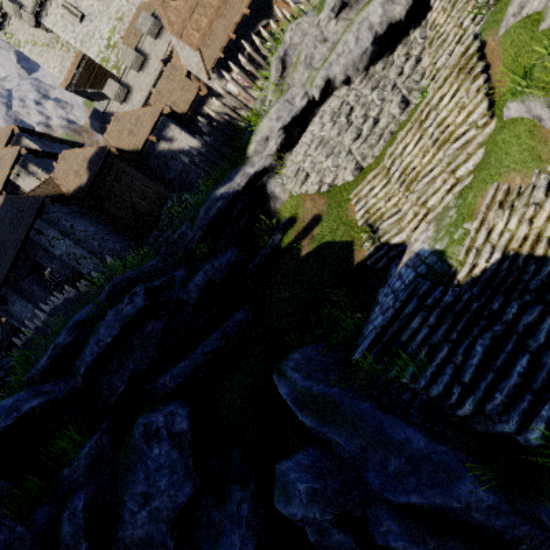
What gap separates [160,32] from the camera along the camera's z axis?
39.2 m

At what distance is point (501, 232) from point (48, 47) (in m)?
54.3

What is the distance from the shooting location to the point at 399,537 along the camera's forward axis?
644 cm

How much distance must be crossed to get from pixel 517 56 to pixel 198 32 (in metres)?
19.4

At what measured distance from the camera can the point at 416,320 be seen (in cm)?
858

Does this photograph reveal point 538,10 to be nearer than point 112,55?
Yes

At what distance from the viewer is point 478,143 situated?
9805 millimetres

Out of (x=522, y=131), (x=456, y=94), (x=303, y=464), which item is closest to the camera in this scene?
(x=303, y=464)

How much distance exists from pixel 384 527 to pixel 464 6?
13767mm

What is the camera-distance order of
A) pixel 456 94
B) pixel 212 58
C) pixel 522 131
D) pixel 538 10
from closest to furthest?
1. pixel 522 131
2. pixel 538 10
3. pixel 456 94
4. pixel 212 58

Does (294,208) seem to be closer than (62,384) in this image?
No

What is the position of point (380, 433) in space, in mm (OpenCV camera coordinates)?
(1848, 2791, 7330)

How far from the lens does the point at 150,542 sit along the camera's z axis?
30.0 feet

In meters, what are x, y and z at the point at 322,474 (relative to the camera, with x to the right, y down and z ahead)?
(0.85, 3.53, 7.36)

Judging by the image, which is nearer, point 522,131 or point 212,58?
point 522,131

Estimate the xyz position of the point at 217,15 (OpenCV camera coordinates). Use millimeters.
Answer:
(-2898, -13338, 24240)

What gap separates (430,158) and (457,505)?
8736 millimetres

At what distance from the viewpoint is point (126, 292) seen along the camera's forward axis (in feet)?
44.7

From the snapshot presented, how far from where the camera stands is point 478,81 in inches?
397

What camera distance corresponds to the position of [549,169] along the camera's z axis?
8.16 m

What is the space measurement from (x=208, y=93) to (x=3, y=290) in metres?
15.6

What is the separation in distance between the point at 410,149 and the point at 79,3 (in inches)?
1790

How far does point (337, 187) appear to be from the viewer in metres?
15.8
